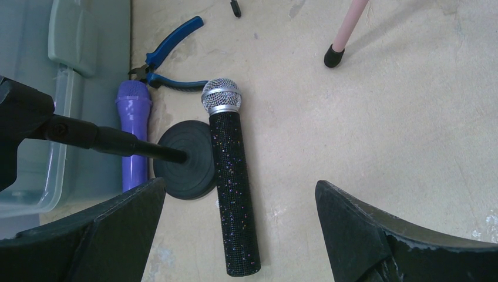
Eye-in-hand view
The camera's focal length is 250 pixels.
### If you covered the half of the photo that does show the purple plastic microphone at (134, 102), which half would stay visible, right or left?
right

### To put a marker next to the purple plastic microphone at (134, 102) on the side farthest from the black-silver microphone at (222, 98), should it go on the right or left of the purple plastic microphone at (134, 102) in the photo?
left

